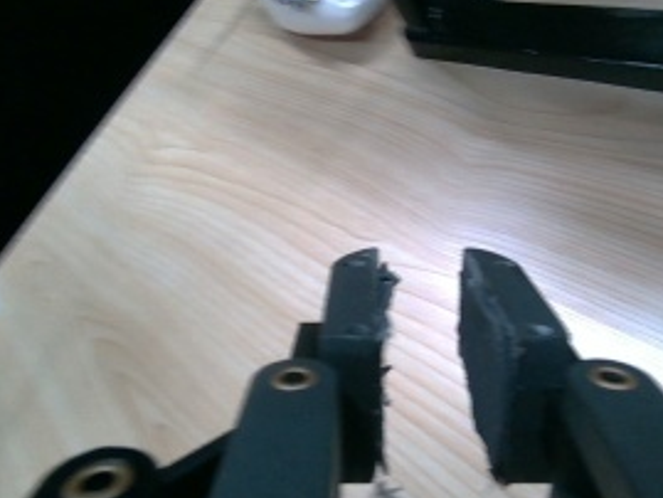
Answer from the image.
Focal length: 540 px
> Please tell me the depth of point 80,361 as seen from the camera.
0.324 metres
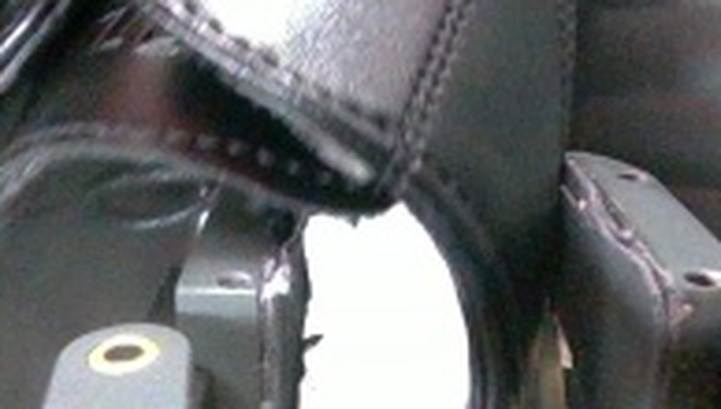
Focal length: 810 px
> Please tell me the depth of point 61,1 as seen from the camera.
0.084 metres
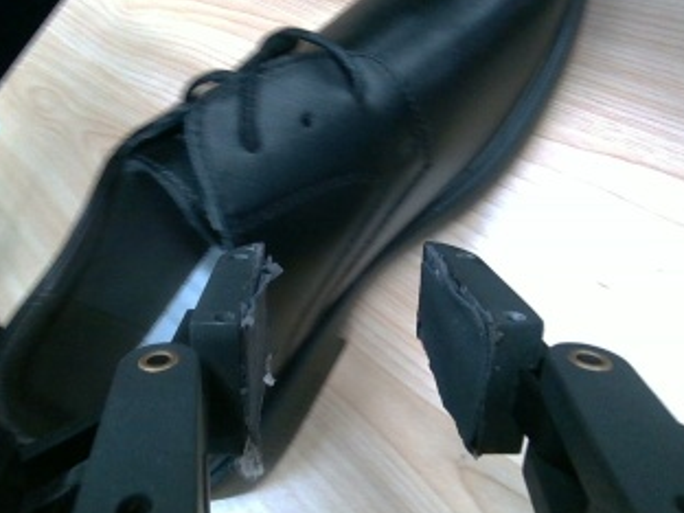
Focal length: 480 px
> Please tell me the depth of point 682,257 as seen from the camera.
0.167 metres
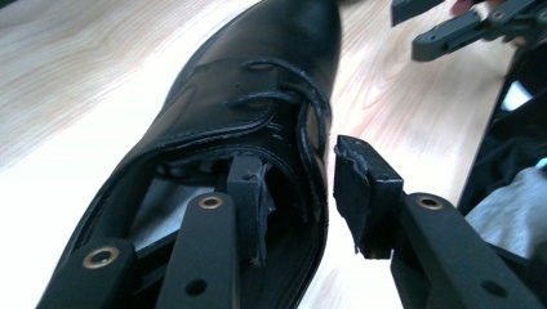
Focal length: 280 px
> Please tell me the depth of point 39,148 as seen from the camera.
0.161 metres
